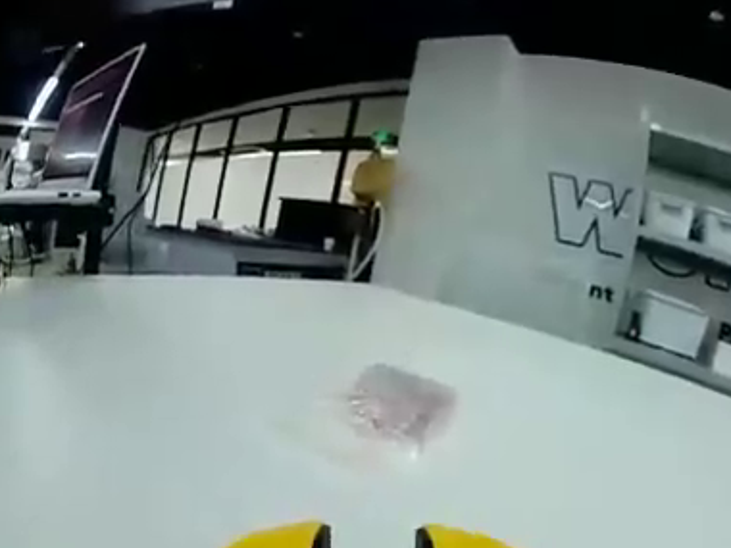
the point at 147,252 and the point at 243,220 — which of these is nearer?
the point at 147,252

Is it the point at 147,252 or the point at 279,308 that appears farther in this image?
the point at 147,252

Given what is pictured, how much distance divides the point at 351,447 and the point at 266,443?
1.93 inches

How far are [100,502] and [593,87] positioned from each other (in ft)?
10.124

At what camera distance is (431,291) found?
2.806 meters

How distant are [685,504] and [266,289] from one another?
698 millimetres

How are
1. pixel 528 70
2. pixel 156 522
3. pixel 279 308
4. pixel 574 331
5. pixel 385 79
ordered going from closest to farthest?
pixel 156 522
pixel 279 308
pixel 574 331
pixel 528 70
pixel 385 79

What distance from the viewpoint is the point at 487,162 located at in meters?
2.639

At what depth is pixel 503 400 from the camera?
1.142 ft

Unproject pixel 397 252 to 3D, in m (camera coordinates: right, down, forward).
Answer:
(0.229, -0.155, 2.936)

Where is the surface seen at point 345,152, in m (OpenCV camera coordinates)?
(-0.199, -1.238, 3.997)

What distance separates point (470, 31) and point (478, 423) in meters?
3.171

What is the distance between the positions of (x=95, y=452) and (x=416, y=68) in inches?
128.99

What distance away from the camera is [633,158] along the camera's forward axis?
7.058 ft

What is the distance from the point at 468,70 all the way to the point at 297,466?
10.153 ft

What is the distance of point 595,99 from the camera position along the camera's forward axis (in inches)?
89.79

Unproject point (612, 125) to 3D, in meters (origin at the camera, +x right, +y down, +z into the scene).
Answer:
(1.622, -1.059, 2.223)

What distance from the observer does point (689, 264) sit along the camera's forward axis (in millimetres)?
1922

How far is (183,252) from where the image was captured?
2354 millimetres

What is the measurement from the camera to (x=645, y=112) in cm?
159.0

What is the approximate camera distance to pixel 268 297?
0.655 meters

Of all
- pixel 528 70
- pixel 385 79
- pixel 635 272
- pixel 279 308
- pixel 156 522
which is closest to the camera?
pixel 156 522

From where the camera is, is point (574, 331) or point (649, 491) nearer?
point (649, 491)
